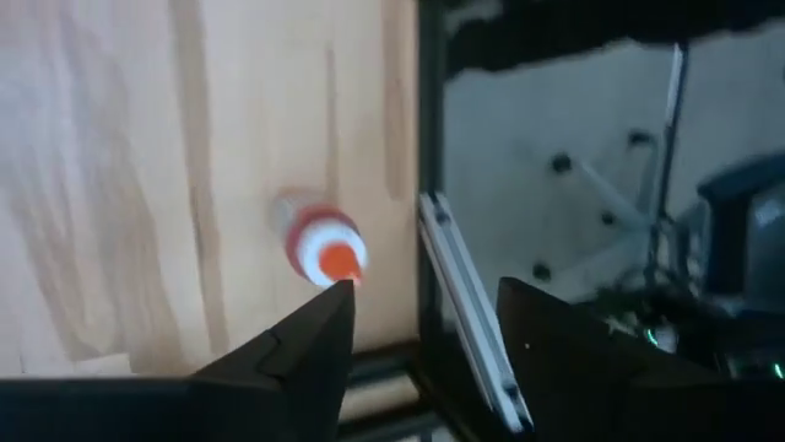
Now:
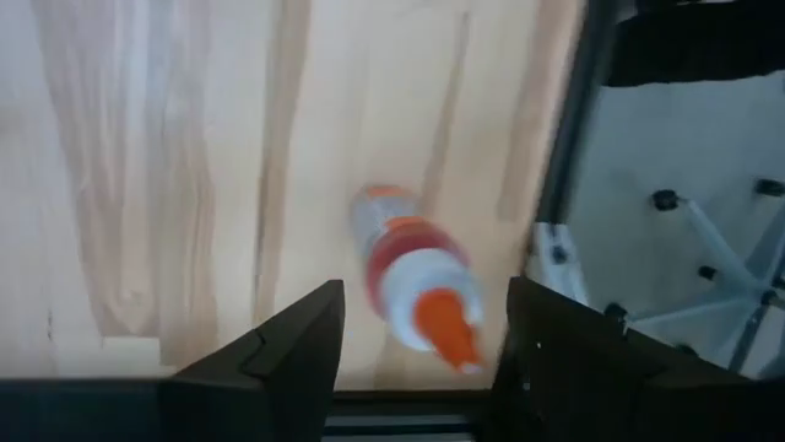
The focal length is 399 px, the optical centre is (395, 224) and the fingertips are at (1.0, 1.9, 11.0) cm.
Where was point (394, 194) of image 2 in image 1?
[303, 193]
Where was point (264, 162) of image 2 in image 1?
[191, 185]
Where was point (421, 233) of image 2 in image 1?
[324, 215]
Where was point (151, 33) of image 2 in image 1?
[76, 103]
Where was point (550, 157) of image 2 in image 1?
[419, 142]
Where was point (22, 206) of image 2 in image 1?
out of view
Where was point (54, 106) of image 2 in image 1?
out of view
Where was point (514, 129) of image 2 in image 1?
[386, 125]
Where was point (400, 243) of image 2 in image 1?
[308, 225]
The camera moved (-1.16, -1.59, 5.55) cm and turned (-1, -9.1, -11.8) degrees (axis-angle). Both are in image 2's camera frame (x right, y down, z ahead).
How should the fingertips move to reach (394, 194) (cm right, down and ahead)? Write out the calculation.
Match in image 1: (303, 193)
Lens distortion: small
Corrected for the turn = (303, 193) rotated by (1, 9.1, 11.8) degrees = (376, 175)
Parallax in y = 175 - 194 = -19 px
Pixels from centre = 175 - 224 = -49 px
Depth = (focal length * move down - pixels from centre * move ahead) / parallax = (399 * (-1.59) - (-49) * 5.55) / (-19) = (-634.41 - (-271.95)) / (-19) = -362.46 / (-19) = 19.1 cm
Right of the camera = (x - centre x) * depth / focal length = (394 - 395) * 19.1 / 399 = 0.0 cm
Down from the camera = (y - centre y) * depth / focal length = (194 - 224) * 19.1 / 399 = -1.4 cm
From the fingertips = (right, down, depth) - fingertips = (0.0, -1.4, 19.1) - (1.0, 1.9, 11.0) = (-1.0, -3.3, 8.1) cm
Between the fingers? no
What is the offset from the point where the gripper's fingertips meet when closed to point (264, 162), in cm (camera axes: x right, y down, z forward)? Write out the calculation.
Match in image 1: (191, 185)
Lens distortion: small, but the point shifts too little to triangulate reliably
Estimated depth ≈ 18.2 cm
Right of the camera = (x - centre x) * depth / focal length = (264 - 395) * 18.2 / 399 = -6.0 cm
Down from the camera = (y - centre y) * depth / focal length = (162 - 224) * 18.2 / 399 = -2.8 cm
From the fingertips = (right, down, depth) - fingertips = (-6.0, -2.8, 18.2) - (1.0, 1.9, 11.0) = (-7.0, -4.7, 7.2) cm
Between the fingers? no
